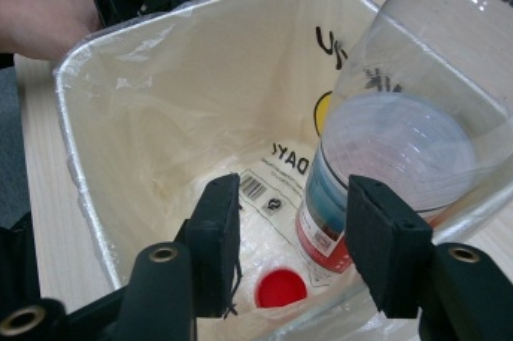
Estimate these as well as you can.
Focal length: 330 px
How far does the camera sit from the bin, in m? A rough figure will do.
0.13 m or so.
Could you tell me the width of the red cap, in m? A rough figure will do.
I'd say 0.03 m.
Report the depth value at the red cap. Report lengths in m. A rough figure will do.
Approximately 0.22 m.
